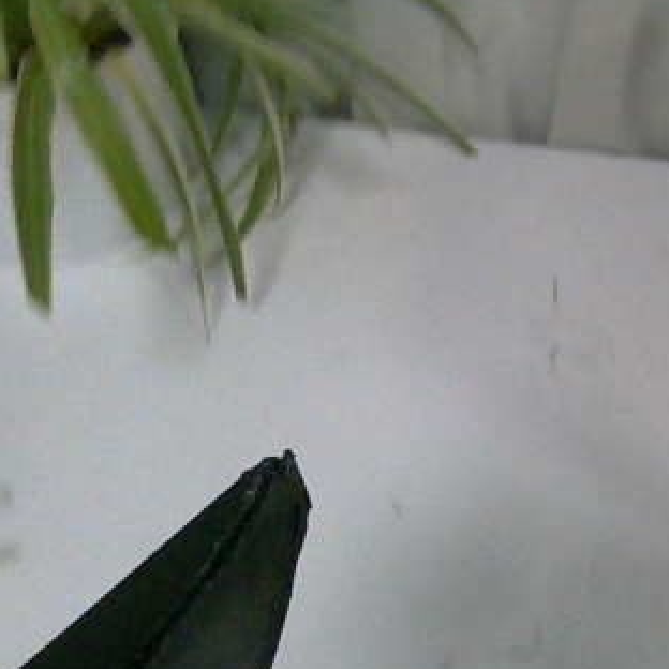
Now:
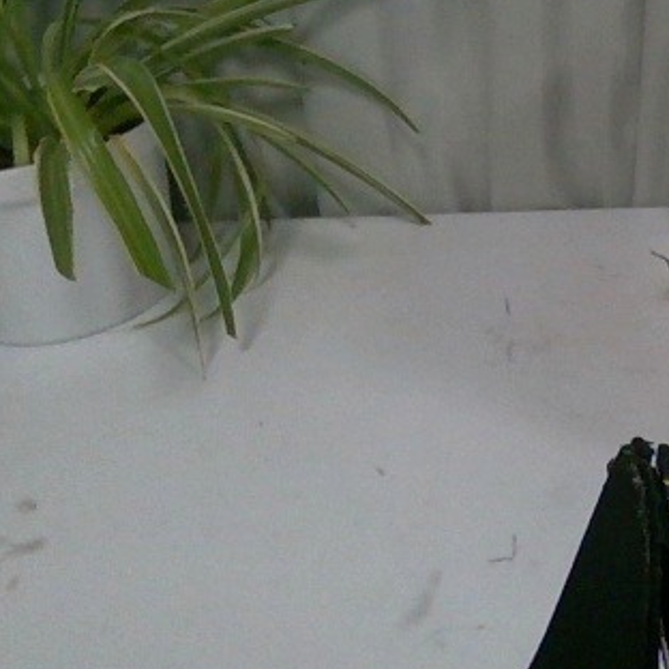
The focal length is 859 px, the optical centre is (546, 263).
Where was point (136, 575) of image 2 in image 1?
hidden
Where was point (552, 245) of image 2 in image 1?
[611, 207]
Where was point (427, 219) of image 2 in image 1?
[474, 148]
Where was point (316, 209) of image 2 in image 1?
[349, 114]
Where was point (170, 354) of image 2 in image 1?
[171, 301]
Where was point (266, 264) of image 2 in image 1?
[287, 186]
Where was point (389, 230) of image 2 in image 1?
[428, 155]
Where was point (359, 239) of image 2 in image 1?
[393, 163]
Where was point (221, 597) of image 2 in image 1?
hidden
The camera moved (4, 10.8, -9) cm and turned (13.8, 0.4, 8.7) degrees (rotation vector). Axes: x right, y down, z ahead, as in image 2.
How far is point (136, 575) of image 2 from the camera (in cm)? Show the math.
In image 1: hidden, so can't triangulate
Estimated depth ≈ 40.0 cm
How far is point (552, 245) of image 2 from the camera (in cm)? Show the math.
In image 1: (611, 207)
Lens distortion: small
Corrected for the turn = (611, 207) rotated by (-13.8, -0.4, -8.7) degrees = (612, 406)
Parallax in y = 406 − 245 = 161 px
Pixels from centre = 406 − 263 = 143 px
Depth = (focal length × move down − pixels from centre × move ahead) ÷ parallax = (859 × 10.8 − 143 × (-9)) ÷ 161 = (9277.2 − (-1287)) ÷ 161 = 10564.2 ÷ 161 = 65.6 cm
